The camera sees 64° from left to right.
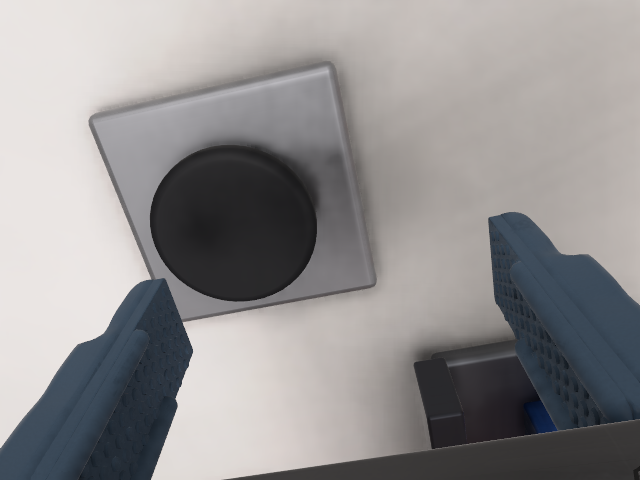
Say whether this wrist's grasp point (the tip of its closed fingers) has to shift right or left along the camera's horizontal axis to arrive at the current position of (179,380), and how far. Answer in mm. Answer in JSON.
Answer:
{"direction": "left", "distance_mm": 44}

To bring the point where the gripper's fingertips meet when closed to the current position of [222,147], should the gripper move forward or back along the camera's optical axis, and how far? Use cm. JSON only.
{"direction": "forward", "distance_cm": 4.6}

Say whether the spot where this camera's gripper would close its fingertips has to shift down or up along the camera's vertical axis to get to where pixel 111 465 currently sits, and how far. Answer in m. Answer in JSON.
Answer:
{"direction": "down", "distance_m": 0.033}

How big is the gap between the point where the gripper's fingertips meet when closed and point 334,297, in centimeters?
11.3

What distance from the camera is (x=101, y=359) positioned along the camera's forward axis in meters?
0.12

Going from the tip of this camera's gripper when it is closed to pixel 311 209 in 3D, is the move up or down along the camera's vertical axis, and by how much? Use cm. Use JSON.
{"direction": "up", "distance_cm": 2.7}

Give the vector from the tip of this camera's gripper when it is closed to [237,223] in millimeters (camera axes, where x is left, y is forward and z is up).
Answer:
(37, 55, 21)

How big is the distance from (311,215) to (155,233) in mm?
65

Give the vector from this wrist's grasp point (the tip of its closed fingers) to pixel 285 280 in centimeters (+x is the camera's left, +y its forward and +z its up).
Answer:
(1.8, 6.7, -0.3)

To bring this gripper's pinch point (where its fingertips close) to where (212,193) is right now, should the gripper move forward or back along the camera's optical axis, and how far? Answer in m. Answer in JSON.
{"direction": "forward", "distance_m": 0.050}

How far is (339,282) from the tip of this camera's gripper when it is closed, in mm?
97

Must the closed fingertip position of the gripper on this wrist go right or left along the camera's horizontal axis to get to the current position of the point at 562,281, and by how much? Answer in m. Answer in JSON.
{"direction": "right", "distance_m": 0.047}

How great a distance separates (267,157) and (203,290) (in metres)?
0.07

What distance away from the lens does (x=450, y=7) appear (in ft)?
0.68

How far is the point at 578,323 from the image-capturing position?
0.09 metres

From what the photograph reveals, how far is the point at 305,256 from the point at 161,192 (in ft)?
0.21

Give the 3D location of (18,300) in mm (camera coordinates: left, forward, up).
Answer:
(159, 267, -32)

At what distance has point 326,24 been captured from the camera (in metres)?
0.21

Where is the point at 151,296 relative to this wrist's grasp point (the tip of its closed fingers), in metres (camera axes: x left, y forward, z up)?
(0.050, -0.011, -0.001)

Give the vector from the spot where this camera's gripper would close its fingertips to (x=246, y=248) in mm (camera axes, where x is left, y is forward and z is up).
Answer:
(34, 60, 11)
